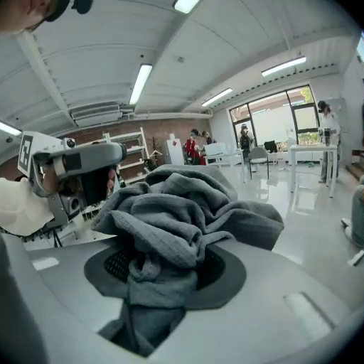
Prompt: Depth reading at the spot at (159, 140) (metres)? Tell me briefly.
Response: 3.89m or so.

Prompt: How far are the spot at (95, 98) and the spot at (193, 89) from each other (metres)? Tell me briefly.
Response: 2.85m

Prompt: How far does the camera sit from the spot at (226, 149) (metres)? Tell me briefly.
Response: Somewhere near 2.51m.

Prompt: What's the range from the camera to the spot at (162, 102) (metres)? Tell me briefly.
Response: About 3.19m from the camera.

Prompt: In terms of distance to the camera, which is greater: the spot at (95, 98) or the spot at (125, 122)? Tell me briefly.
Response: Looks like the spot at (125, 122).

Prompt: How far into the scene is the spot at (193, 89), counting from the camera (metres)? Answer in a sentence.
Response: I'd estimate 2.84m.

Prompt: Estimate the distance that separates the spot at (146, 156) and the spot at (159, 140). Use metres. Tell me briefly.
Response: About 0.97m apart.

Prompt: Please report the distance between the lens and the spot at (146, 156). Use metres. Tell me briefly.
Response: Roughly 3.33m from the viewpoint.

